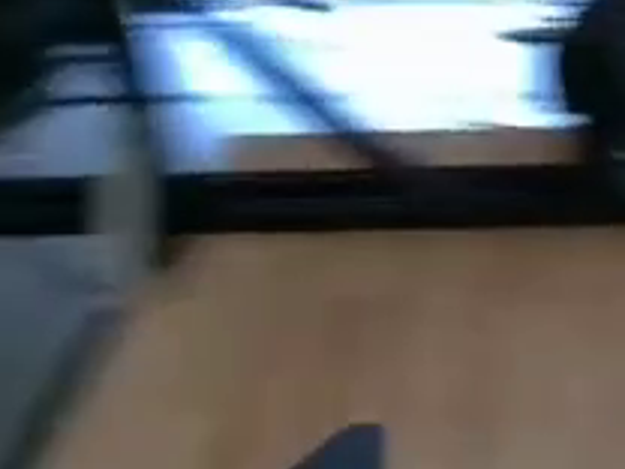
Check whether the distance from the camera to pixel (277, 329) is below 100 cm.
Yes.
Check whether the distance from the camera to pixel (590, 365) is below 37 cm.
No.
Check whether the distance from the camera to pixel (169, 437) is below 37 cm.
No.
Check whether the distance from the camera to pixel (485, 190) is below 200 cm.
Yes.
